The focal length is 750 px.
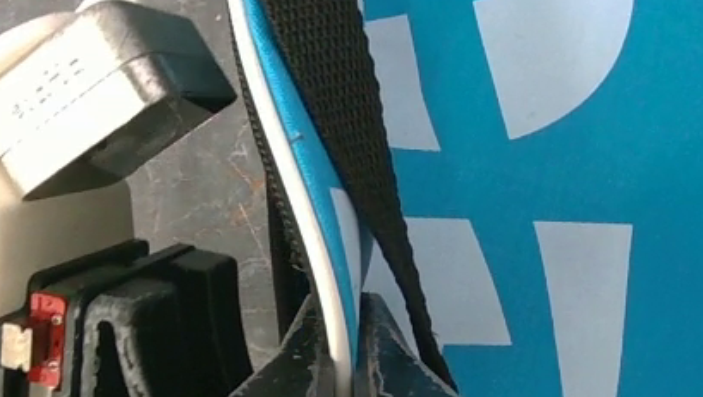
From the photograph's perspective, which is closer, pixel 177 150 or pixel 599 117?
pixel 599 117

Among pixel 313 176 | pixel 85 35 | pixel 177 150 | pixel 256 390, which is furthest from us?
pixel 177 150

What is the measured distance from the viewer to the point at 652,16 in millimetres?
204

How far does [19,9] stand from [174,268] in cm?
32.0

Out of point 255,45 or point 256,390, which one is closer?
point 256,390

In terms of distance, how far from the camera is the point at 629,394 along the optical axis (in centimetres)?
19.4

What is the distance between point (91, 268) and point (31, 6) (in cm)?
31.2

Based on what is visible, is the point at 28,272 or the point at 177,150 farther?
the point at 177,150

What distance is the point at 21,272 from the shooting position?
153 millimetres

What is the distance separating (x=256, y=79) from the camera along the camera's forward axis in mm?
122

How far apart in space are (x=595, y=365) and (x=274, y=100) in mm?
121

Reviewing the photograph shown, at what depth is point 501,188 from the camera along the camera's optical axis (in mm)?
192

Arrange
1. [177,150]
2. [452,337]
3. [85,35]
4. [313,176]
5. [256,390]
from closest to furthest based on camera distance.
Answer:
[256,390]
[313,176]
[85,35]
[452,337]
[177,150]

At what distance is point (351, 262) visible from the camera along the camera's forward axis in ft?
0.385

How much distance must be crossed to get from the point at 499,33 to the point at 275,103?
0.310 ft

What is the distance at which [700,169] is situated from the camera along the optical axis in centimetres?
19.9

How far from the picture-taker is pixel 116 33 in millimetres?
148

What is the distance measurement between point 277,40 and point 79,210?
71mm

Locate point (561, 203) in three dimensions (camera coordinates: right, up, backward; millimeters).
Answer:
(55, -2, -195)

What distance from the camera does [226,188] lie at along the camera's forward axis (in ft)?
1.111

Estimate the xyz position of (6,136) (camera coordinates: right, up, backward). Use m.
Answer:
(-0.070, 0.012, -0.151)

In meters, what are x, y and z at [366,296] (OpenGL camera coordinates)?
(0.003, -0.017, -0.128)

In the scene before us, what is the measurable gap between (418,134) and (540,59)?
1.61 inches
